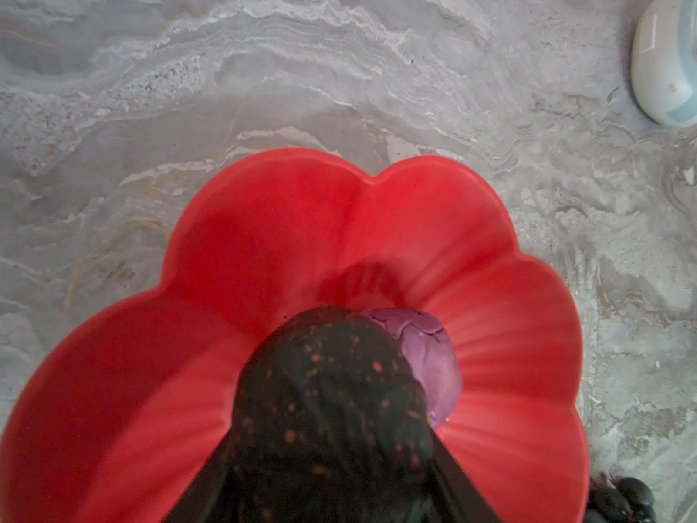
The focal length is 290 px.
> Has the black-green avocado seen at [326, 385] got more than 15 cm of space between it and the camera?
Nope
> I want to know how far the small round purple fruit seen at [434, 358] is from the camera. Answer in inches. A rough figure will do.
5 in
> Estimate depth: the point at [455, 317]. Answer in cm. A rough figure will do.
17 cm
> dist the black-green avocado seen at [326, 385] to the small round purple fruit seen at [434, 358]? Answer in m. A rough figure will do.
0.08 m
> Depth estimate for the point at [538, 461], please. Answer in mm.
173 mm
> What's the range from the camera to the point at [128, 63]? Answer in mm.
128 mm
